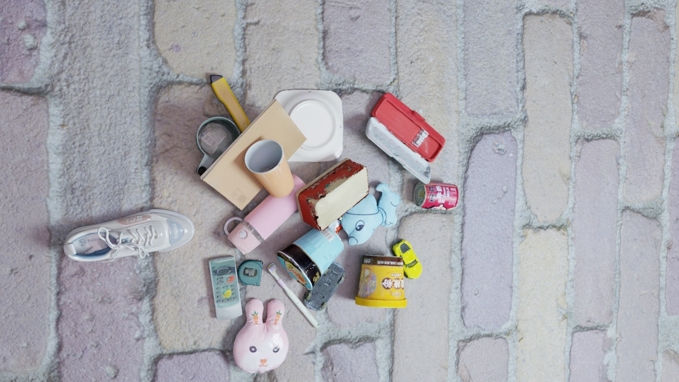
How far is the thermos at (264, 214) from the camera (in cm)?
105.6
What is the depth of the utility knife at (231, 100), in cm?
104.2
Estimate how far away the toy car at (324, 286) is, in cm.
111.6
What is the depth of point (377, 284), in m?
1.066
